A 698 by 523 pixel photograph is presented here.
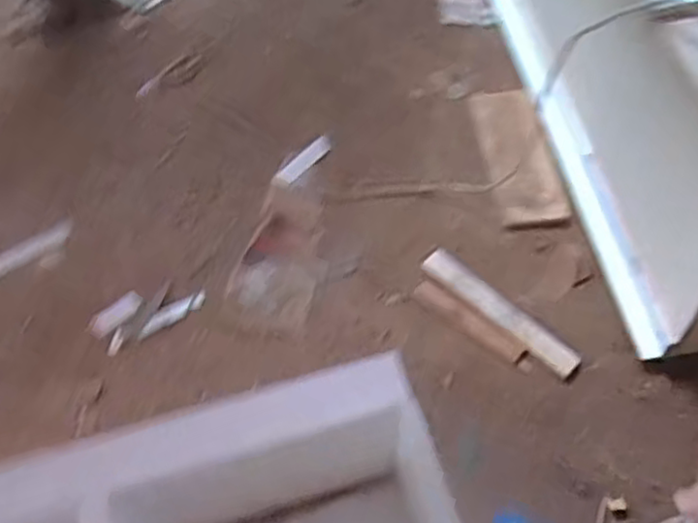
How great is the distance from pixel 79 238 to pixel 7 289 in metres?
0.205

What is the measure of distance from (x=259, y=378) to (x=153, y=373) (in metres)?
0.215

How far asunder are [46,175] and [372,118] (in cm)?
86.0

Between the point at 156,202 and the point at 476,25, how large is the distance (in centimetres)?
103.3

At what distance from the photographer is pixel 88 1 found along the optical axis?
215.4 centimetres

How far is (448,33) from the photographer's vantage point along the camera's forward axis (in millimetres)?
2035

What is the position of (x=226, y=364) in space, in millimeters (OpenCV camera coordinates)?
(-257, 217, 1501)

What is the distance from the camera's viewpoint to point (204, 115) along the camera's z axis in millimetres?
1858

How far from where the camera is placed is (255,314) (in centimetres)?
150.0

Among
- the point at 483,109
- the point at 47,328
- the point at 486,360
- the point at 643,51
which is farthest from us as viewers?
the point at 483,109

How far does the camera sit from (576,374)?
4.711 feet

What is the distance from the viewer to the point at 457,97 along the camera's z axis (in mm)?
1921

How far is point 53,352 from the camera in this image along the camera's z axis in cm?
167.1

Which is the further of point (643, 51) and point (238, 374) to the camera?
point (238, 374)

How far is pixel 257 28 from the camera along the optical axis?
206.0 cm

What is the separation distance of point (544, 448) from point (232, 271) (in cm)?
85.2

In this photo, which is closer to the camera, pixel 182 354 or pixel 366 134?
pixel 182 354

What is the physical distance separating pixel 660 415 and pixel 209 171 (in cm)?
118.1

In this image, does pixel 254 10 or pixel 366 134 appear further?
pixel 254 10

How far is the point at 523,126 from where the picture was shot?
1789 mm

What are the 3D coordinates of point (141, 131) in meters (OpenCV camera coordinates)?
(-0.542, -0.340, 1.871)

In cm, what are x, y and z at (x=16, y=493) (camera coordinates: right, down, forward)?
(-43.3, 30.3, 93.9)

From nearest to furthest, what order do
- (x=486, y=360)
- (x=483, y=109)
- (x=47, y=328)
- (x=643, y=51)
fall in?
1. (x=643, y=51)
2. (x=486, y=360)
3. (x=47, y=328)
4. (x=483, y=109)
